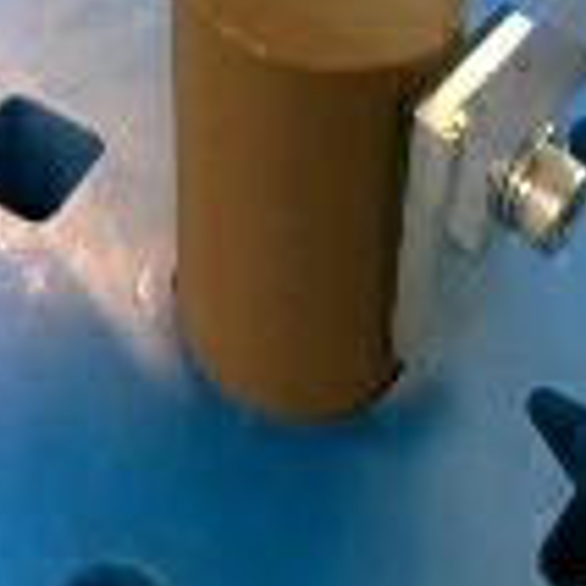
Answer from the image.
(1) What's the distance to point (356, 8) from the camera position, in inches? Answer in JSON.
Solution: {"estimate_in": 4.2}
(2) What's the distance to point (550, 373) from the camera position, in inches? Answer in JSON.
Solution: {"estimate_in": 5.8}
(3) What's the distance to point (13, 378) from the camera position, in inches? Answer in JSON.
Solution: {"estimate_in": 5.1}
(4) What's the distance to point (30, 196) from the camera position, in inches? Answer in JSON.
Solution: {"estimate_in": 7.3}
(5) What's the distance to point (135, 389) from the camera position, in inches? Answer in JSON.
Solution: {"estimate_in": 5.2}
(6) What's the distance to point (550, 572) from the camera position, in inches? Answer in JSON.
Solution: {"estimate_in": 5.2}
